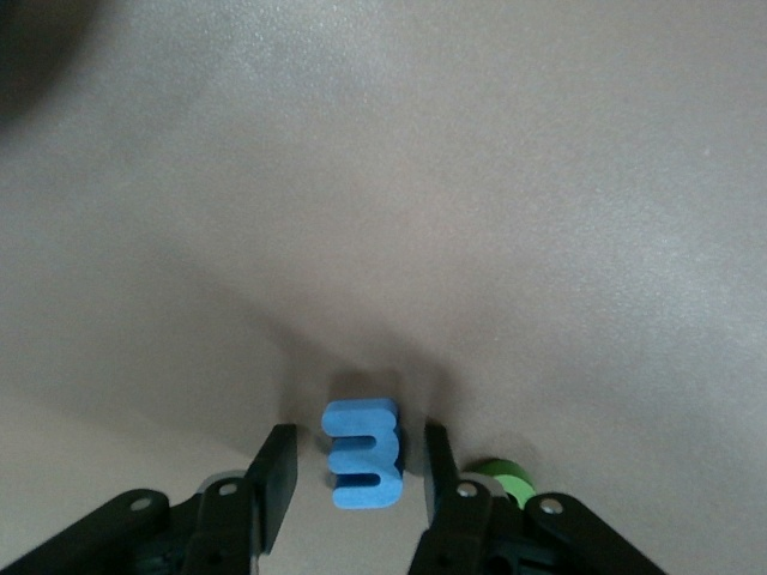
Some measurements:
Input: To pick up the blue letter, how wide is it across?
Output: 2.4 centimetres
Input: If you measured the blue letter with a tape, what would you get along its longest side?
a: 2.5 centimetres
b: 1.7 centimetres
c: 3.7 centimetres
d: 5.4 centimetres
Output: c
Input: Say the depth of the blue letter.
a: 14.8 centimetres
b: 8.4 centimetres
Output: a
